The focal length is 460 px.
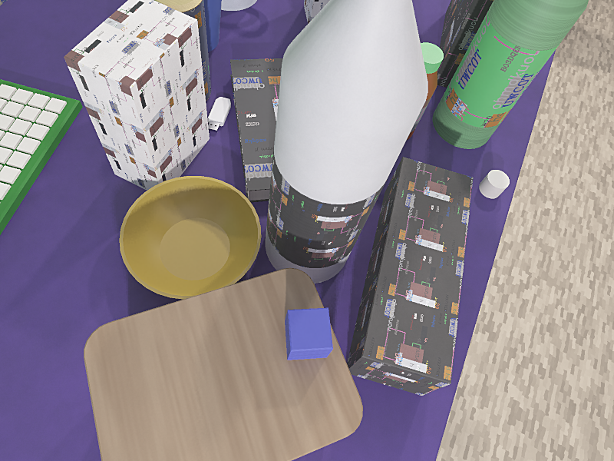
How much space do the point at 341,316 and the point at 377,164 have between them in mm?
202

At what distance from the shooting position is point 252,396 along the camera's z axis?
0.994 ft

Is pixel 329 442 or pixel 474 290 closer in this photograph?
pixel 329 442

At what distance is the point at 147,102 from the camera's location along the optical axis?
37.0 centimetres

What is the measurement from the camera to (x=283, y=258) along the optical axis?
16.64 inches

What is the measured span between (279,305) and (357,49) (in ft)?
0.609

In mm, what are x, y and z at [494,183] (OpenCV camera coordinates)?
(211, -53, 515)

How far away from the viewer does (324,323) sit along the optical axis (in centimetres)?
30.3

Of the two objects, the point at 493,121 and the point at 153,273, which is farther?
the point at 493,121

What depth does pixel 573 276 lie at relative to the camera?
1.451m

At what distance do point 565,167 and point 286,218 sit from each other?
1625mm

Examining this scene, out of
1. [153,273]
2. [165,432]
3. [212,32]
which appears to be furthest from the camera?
[212,32]

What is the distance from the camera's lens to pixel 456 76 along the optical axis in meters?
0.512

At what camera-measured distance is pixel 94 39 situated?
357mm

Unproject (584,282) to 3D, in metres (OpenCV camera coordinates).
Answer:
(0.878, 0.164, 1.445)

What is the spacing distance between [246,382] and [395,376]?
138 mm

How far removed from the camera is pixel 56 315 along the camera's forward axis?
1.347ft
